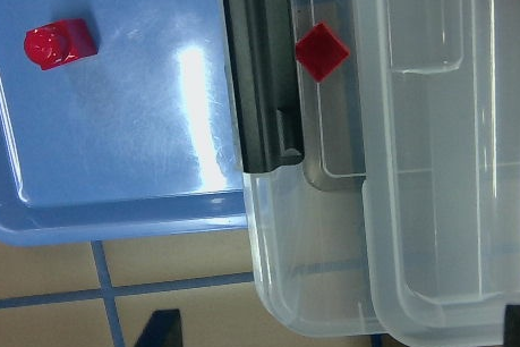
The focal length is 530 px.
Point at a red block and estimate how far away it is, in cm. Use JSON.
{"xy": [60, 42], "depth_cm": 38.4}
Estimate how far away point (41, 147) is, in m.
0.45
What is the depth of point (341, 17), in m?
0.42
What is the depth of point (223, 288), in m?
0.48
